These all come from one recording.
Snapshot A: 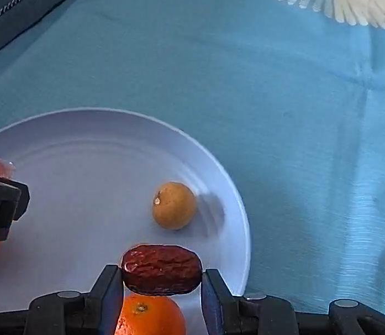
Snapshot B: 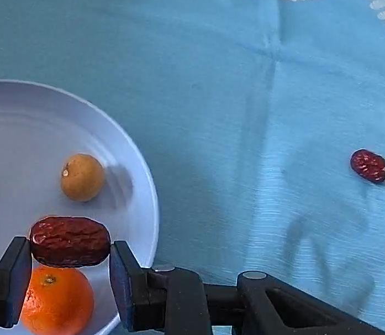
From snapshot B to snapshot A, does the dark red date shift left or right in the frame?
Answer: Right.
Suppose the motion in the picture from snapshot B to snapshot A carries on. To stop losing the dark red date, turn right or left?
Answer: Right.
